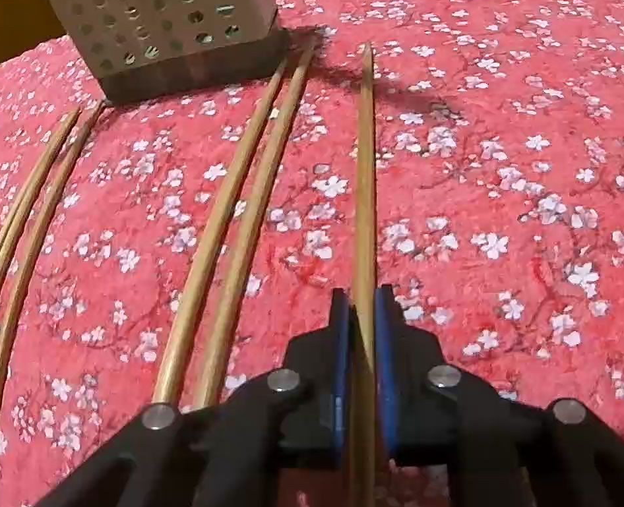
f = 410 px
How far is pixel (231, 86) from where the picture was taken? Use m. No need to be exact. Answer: approximately 0.22 meters
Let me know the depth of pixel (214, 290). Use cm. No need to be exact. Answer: approximately 15 centimeters
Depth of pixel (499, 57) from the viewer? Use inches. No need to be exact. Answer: approximately 8 inches
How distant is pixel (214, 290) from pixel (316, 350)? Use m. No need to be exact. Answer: approximately 0.07 meters
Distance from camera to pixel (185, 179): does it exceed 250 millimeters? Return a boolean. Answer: false
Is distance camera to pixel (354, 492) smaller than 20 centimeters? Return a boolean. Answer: true
